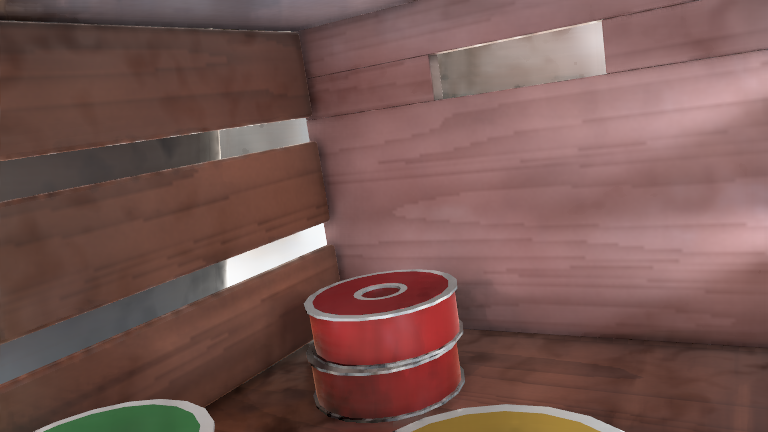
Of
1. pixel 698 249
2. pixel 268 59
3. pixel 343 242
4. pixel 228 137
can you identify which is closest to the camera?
pixel 698 249

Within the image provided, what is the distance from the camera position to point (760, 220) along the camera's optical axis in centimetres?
33.4

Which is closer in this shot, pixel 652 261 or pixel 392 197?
pixel 652 261

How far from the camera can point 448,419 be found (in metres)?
0.21

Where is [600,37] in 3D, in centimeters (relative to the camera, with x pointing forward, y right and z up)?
(44.9, 15.4, 12.7)

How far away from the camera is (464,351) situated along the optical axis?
405mm

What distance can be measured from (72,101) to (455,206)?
9.36 inches

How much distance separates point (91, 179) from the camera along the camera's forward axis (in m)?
0.40

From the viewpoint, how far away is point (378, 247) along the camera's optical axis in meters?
0.47

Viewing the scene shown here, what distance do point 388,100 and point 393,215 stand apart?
8.2 centimetres

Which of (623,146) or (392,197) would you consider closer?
(623,146)

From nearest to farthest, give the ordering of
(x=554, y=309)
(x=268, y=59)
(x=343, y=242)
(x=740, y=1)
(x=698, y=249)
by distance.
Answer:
(x=740, y=1), (x=698, y=249), (x=554, y=309), (x=268, y=59), (x=343, y=242)

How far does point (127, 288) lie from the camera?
333 mm

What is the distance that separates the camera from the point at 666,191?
355 millimetres

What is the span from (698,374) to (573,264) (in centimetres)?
9.4

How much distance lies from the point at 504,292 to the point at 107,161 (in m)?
0.27

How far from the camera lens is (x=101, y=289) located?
32.1cm

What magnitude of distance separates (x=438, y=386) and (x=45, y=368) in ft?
0.64

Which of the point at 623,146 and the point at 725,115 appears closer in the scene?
the point at 725,115

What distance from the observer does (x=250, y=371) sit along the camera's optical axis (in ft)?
1.33

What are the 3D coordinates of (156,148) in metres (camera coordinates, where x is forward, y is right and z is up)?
(0.438, -0.158, 0.047)

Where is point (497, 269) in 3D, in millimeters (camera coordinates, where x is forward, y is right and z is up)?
(420, 76, -36)

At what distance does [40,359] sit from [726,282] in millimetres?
397
